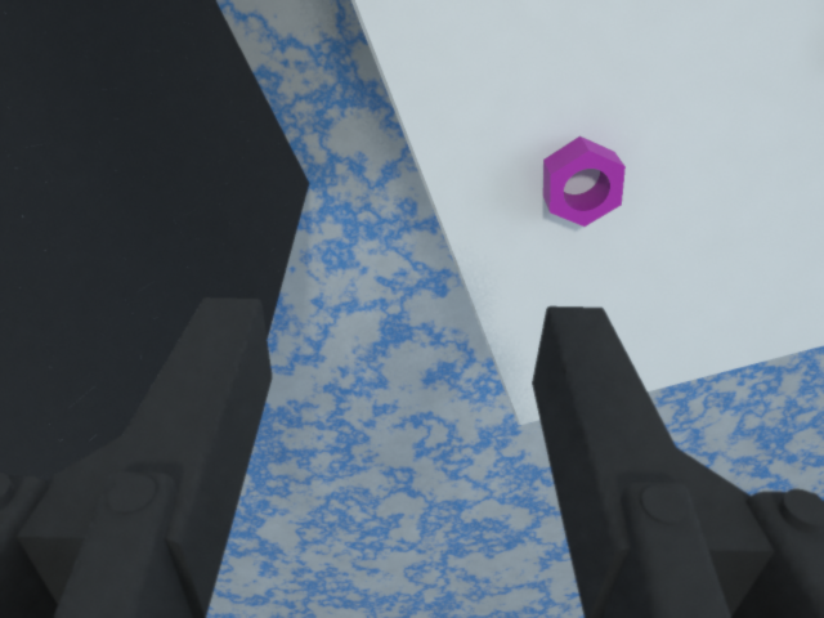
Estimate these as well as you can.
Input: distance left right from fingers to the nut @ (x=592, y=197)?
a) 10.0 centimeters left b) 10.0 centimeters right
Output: b) 10.0 centimeters right
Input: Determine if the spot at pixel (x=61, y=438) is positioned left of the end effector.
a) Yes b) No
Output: a) Yes
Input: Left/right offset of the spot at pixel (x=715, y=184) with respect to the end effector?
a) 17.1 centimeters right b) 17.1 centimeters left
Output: a) 17.1 centimeters right
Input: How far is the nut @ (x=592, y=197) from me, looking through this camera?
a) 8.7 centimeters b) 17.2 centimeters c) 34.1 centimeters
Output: c) 34.1 centimeters
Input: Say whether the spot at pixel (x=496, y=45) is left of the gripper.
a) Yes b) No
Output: b) No
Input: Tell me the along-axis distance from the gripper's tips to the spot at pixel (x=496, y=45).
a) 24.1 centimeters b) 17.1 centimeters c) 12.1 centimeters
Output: a) 24.1 centimeters
